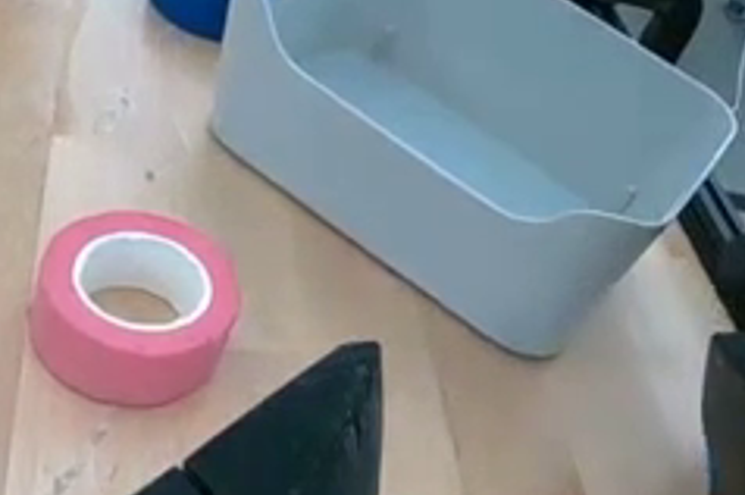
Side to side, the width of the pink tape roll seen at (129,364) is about 6 centimeters.
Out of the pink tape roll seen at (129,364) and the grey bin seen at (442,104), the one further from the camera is the grey bin.
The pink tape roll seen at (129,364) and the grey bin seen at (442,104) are 25 centimeters apart.
